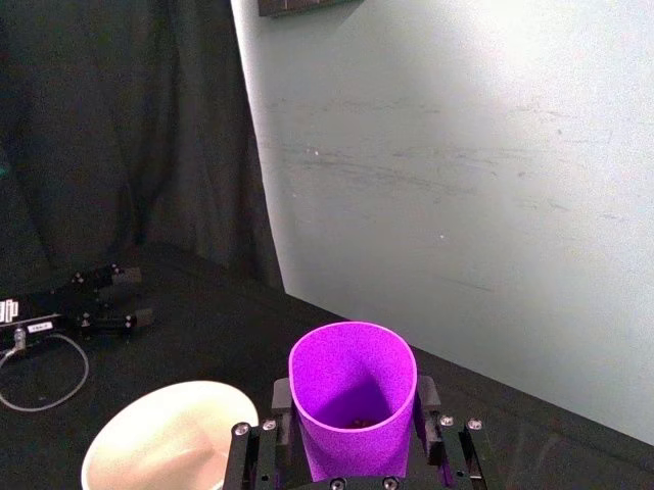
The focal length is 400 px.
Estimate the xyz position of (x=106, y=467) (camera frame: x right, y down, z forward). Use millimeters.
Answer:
(-175, 176, 317)

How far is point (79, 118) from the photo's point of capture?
2.606 ft

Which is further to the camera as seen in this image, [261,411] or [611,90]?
[611,90]

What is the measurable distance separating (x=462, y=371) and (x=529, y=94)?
1.408 ft

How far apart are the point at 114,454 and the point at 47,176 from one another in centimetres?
66.7

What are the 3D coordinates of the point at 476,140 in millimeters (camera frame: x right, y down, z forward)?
(257, -180, 685)

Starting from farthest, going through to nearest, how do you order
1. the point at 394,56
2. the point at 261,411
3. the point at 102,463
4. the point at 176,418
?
the point at 394,56, the point at 261,411, the point at 176,418, the point at 102,463

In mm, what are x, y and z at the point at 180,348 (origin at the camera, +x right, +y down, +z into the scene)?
(-205, 145, 563)

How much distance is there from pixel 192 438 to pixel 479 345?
2.022 feet

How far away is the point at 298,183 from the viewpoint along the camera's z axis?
1001 millimetres

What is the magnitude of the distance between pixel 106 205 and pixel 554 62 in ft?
2.897

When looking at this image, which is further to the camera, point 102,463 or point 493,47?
point 493,47

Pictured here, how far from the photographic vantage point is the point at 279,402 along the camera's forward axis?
0.479 feet

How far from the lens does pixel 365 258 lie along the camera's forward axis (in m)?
0.938

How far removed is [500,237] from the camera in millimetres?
712

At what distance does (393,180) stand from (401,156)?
5.2 centimetres

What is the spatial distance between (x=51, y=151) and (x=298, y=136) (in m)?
0.508

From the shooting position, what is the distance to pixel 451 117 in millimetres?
702

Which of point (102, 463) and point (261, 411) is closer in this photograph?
point (102, 463)

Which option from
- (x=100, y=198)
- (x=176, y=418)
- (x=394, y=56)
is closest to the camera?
(x=176, y=418)

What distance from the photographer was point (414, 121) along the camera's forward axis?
74.9 cm

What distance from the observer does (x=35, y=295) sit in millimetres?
445

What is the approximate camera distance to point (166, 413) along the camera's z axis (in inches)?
14.59
